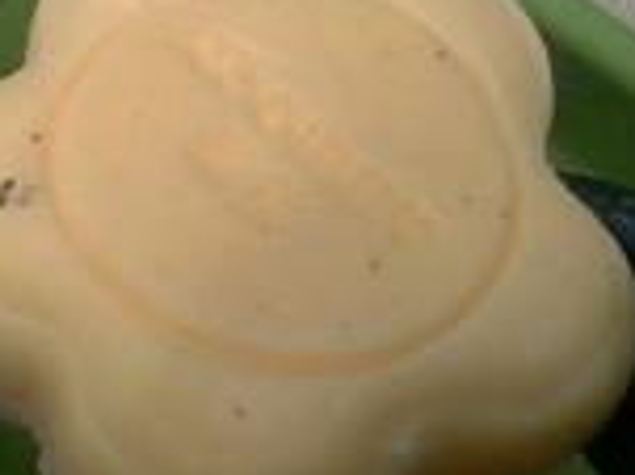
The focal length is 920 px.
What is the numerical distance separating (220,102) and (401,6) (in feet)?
0.054

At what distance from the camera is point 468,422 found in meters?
0.066

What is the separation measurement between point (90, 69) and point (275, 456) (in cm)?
3.0

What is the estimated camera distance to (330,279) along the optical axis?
0.208 ft

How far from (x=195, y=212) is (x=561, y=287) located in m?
0.026

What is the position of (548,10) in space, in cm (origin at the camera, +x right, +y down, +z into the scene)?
(2.6, -2.6, 11.1)

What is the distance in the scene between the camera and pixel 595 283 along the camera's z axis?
0.232ft

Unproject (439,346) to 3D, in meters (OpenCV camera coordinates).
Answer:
(0.008, 0.007, 0.065)

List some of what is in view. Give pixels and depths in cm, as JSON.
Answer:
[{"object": "orange flower-shaped soap", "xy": [262, 254], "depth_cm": 6.2}]

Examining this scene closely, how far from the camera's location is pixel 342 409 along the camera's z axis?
0.204ft

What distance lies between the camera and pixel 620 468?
8.3 centimetres

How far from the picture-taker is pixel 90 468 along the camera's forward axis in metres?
0.061

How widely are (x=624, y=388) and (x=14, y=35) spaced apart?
89mm

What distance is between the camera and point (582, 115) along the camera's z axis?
122 millimetres

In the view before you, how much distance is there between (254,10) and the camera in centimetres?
6.7
